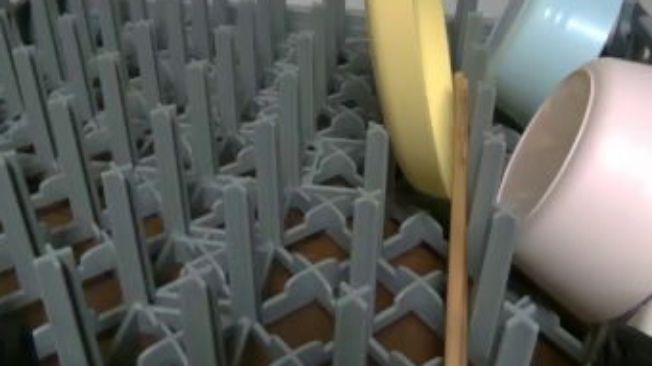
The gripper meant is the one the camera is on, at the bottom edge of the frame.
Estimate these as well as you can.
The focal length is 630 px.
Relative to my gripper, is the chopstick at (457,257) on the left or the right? Right.
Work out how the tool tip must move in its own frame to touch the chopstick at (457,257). 2.5 in to the right; 4.0 in down; 6.2 in forward.
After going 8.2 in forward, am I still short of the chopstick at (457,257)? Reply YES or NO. NO.
